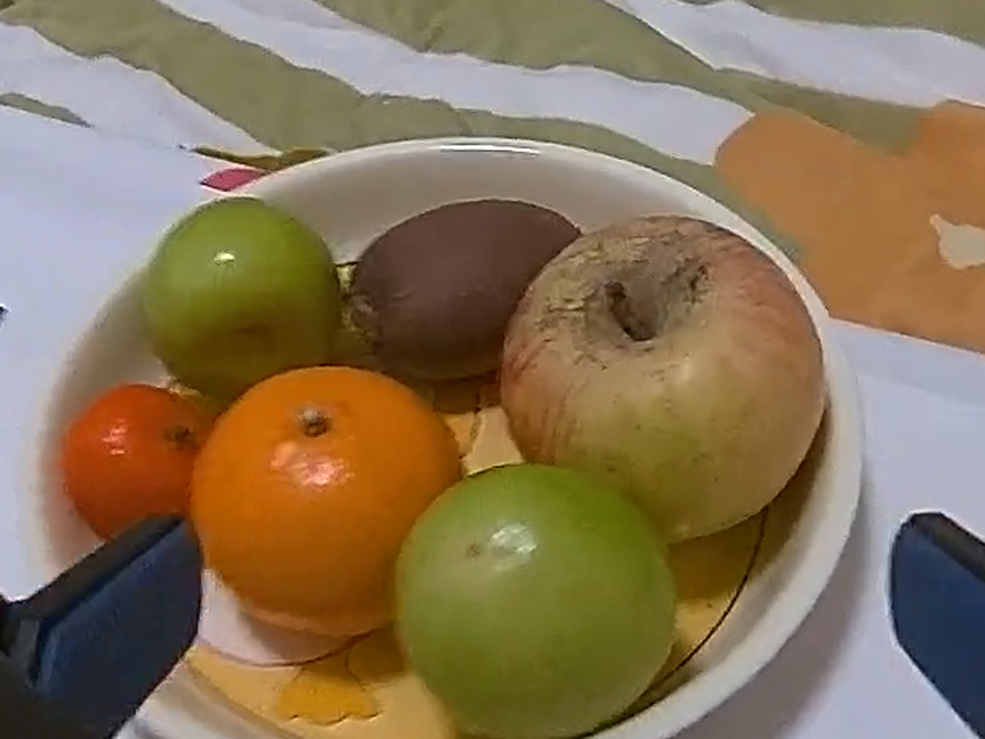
**In terms of distance to the camera, which is greater: the round green apple @ (535,604) or the cream ceramic bowl @ (814,545)?**
The cream ceramic bowl

**I'm curious how wide the round green apple @ (535,604) is.**
5.4 cm

